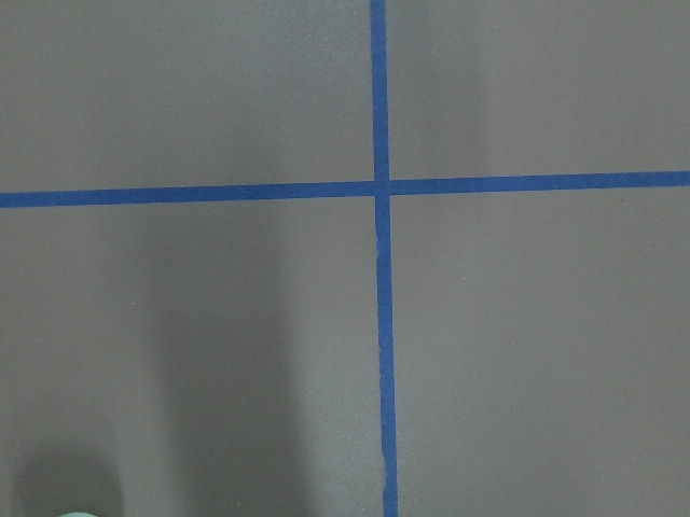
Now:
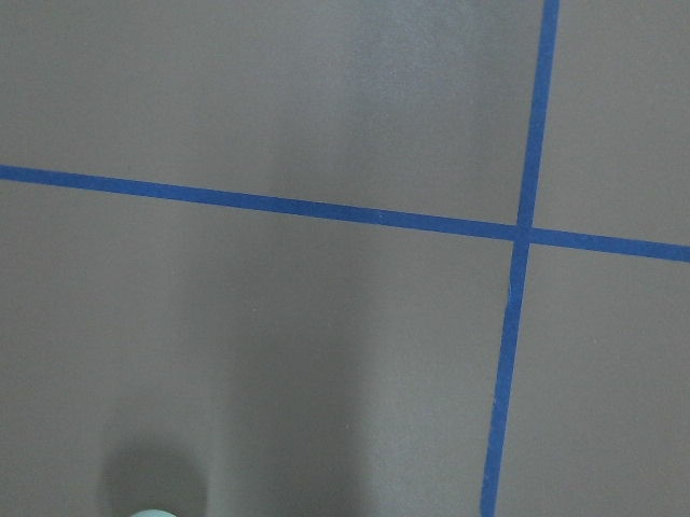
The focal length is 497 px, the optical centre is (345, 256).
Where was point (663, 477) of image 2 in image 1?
[544, 393]
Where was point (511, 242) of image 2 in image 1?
[373, 197]
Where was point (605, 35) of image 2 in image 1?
out of view
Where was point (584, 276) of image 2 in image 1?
[445, 219]
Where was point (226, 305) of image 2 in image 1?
[108, 302]
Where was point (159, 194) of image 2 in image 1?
[20, 203]
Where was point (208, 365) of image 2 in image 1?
[100, 364]
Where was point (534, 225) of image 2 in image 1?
[391, 178]
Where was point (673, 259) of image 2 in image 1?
[523, 190]
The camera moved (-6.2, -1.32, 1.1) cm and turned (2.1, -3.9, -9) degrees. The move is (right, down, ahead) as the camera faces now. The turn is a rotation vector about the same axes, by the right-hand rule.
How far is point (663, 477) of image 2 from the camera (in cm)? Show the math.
Match in image 1: (544, 393)
Lens distortion: small
Without the rotation = (544, 393) rotated by (-2.1, 3.9, 9) degrees = (560, 451)
Shift in x = 560 - 663 = -103 px
Pixels from centre = 560 - 345 = 215 px
Depth = (focal length * move right - pixels from centre * move ahead) / shift = (497 * (-6.2) - 215 * 1.1) / (-103) = (-3081.4 - 236.5) / (-103) = -3317.9 / (-103) = 32.2 cm
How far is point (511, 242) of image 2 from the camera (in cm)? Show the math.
Match in image 1: (373, 197)
Lens distortion: small
Without the rotation = (373, 197) rotated by (-2.1, 3.9, 9) degrees = (414, 223)
Shift in x = 414 - 511 = -97 px
Pixels from centre = 414 - 345 = 69 px
Depth = (focal length * move right - pixels from centre * move ahead) / shift = (497 * (-6.2) - 69 * 1.1) / (-97) = (-3081.4 - 75.9) / (-97) = -3157.3 / (-97) = 32.5 cm
